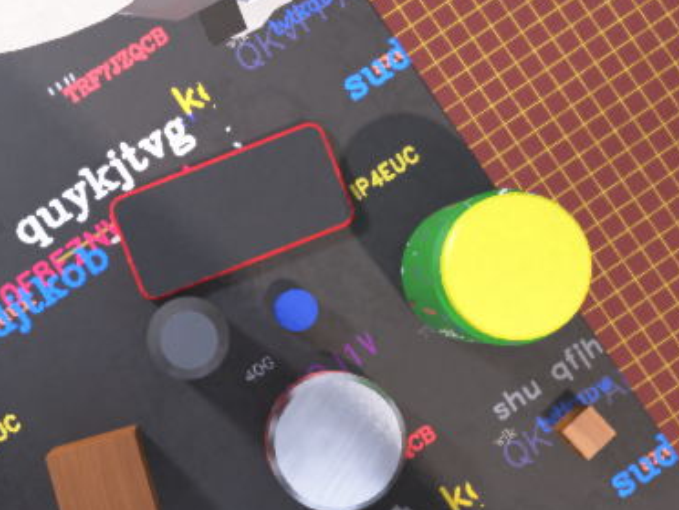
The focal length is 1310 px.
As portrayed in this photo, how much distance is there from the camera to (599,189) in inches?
67.22

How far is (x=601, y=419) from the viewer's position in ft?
2.706

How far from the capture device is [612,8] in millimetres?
1719

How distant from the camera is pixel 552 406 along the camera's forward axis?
846mm

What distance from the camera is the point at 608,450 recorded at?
0.849 meters

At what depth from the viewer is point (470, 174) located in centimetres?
84.5

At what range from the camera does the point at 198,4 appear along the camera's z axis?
609 millimetres

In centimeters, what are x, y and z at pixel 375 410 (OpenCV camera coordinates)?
(2.1, 9.4, 79.6)

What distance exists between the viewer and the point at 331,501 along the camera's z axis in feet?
2.594

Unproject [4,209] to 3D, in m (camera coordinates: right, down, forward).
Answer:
(-0.211, -0.029, 0.807)

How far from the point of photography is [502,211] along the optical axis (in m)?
0.720
